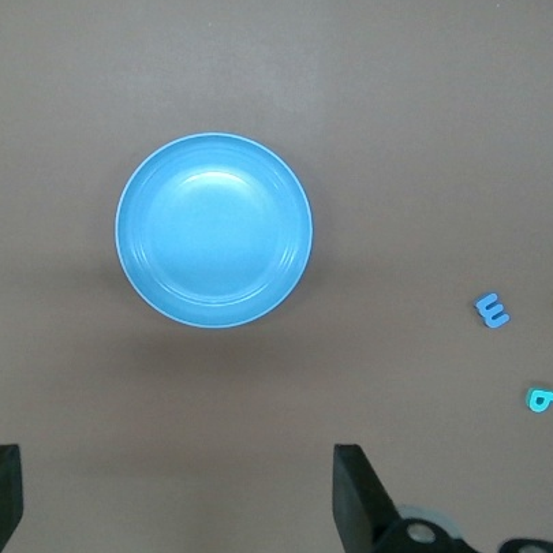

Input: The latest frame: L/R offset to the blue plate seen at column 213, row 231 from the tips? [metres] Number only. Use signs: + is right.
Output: 0.012
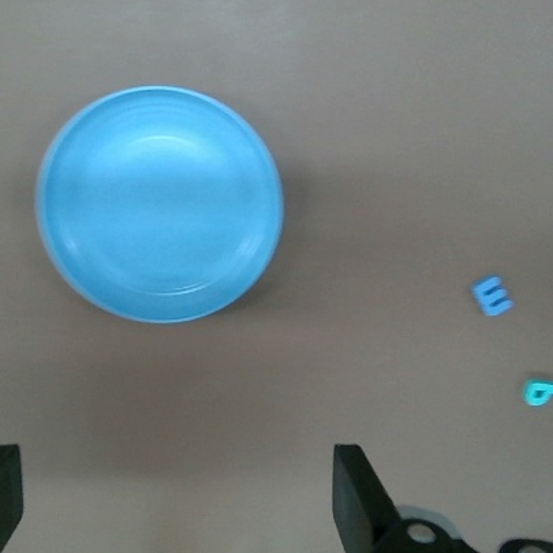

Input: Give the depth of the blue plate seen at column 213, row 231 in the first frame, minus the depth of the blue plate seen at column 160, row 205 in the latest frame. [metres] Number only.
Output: 0.099
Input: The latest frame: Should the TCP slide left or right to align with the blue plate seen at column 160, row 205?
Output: left
